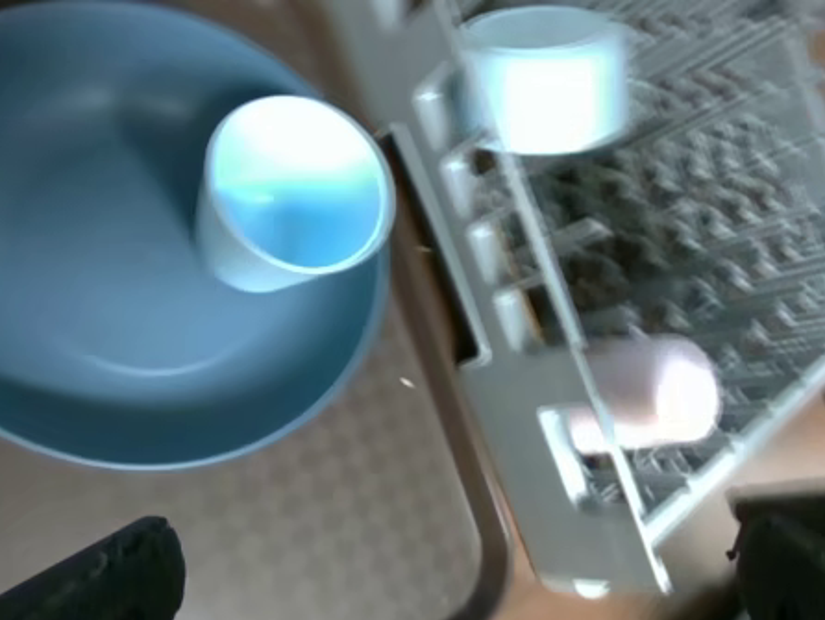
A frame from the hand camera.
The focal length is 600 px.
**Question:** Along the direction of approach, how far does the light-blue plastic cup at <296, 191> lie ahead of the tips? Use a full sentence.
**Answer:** The forward distance from the fingertips along the gripper's axis to the light-blue plastic cup at <296, 191> is 226 millimeters.

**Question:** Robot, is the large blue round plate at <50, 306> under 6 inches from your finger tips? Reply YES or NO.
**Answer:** NO

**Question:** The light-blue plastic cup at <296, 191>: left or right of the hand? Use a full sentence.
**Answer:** To center on the light-blue plastic cup at <296, 191>, the arm must translate left.

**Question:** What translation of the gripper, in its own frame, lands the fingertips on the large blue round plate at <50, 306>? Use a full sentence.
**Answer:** In the end effector's own frame, reaching the large blue round plate at <50, 306> takes a move of 179 millimeters to the left, 33 millimeters down and 171 millimeters forward.

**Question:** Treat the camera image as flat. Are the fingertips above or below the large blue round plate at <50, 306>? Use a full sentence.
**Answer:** In the camera image, the fingertips are below the large blue round plate at <50, 306>.

